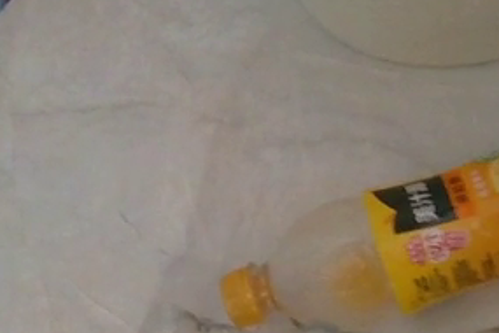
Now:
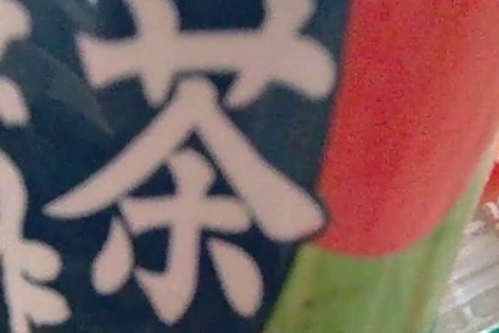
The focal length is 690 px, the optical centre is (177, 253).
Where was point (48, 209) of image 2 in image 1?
out of view
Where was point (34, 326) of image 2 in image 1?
out of view
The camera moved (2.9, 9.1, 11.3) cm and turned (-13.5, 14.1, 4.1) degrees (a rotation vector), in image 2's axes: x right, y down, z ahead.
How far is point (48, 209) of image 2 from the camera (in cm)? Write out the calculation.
In image 1: out of view, so can't triangulate
Depth by eye ≈ 4.8 cm
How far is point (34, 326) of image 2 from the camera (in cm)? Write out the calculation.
In image 1: out of view, so can't triangulate
Depth by eye ≈ 5.0 cm
